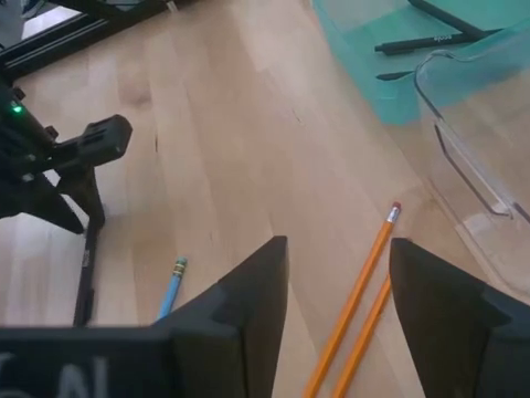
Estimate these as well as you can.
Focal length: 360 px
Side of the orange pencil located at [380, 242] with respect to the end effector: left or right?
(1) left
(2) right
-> (2) right
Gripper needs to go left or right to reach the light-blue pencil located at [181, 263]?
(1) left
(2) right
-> (1) left
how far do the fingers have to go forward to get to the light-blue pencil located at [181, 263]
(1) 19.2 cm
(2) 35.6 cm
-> (1) 19.2 cm
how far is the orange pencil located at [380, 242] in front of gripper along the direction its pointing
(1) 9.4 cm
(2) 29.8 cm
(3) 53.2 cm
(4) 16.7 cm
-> (4) 16.7 cm
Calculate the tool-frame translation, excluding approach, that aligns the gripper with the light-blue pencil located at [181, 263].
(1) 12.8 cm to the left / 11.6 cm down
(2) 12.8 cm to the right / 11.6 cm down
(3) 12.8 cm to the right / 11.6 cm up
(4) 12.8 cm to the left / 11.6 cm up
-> (1) 12.8 cm to the left / 11.6 cm down
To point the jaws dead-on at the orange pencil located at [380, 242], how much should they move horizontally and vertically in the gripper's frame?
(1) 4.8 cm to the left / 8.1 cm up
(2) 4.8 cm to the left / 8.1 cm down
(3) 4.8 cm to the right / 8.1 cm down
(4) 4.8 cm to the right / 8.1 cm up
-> (3) 4.8 cm to the right / 8.1 cm down
